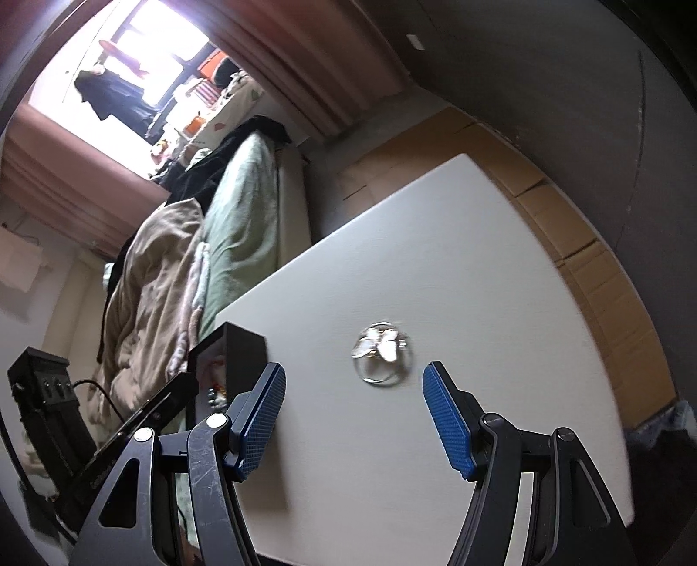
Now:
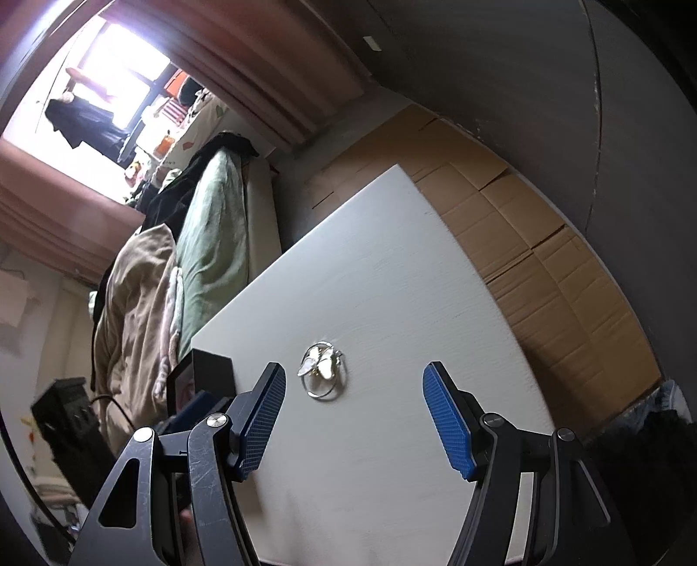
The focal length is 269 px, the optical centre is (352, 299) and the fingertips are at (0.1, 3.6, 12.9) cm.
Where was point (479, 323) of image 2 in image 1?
[556, 314]
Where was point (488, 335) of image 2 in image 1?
[564, 326]
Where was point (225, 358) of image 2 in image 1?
[259, 336]
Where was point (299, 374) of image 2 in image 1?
[354, 356]
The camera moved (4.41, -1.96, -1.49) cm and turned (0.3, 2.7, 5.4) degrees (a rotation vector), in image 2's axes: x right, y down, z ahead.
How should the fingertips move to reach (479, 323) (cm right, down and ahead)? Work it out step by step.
Match in image 1: (556, 314)
Lens distortion: too large to triangulate
Estimated depth ≈ 16.3 cm
Right of the camera ≈ 8.4 cm
Down from the camera ≈ 1.6 cm
Offset = (right, down, depth) - fingertips = (8.4, 1.6, 16.3) - (0.1, 3.6, 12.9) = (8.3, -2.0, 3.4) cm
Between the fingers? no
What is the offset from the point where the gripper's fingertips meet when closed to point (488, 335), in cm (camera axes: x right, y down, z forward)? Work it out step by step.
Match in image 1: (564, 326)
Lens distortion: too large to triangulate
Estimated depth ≈ 15.7 cm
Right of the camera ≈ 8.8 cm
Down from the camera ≈ 2.3 cm
Offset = (right, down, depth) - fingertips = (8.8, 2.3, 15.7) - (0.1, 3.6, 12.9) = (8.7, -1.3, 2.8) cm
Between the fingers? no
